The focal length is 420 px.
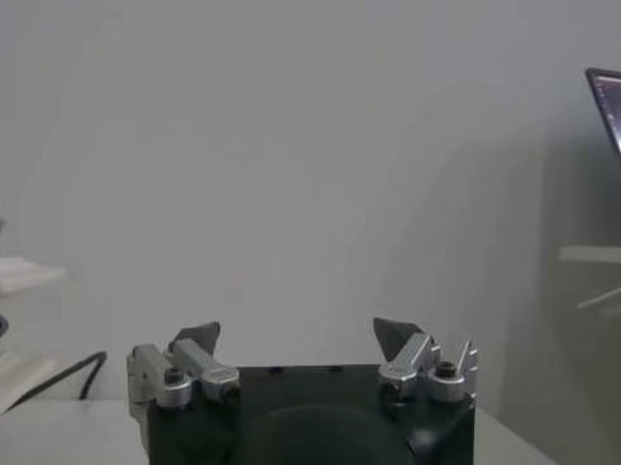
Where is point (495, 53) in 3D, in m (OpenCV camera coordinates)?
(0.281, -0.273, 0.654)

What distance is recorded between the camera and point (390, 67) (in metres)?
0.619

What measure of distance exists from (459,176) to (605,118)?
194 mm

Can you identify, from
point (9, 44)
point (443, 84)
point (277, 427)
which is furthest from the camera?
point (443, 84)

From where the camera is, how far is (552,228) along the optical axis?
0.679 metres

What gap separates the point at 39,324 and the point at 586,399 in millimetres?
828

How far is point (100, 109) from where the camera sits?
536 mm

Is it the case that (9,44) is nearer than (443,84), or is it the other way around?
(9,44)

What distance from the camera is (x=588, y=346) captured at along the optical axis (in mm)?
692

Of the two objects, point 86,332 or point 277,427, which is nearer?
point 277,427

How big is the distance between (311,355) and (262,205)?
0.225 metres

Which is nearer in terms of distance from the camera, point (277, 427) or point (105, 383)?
point (277, 427)

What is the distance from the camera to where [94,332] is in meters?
0.539

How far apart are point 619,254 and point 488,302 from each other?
216 millimetres

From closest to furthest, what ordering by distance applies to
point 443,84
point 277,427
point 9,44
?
point 277,427 < point 9,44 < point 443,84

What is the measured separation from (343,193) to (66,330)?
419 mm

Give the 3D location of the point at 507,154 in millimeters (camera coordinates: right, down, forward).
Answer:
(303, -120, 661)

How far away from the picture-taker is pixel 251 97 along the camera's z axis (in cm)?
57.7

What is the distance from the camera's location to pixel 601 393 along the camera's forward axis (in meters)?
0.696

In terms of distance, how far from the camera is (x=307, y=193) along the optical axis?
0.598 meters

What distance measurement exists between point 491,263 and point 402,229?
154 mm

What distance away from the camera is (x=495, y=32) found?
653 mm

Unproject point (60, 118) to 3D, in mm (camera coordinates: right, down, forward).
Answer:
(-326, -149, 527)
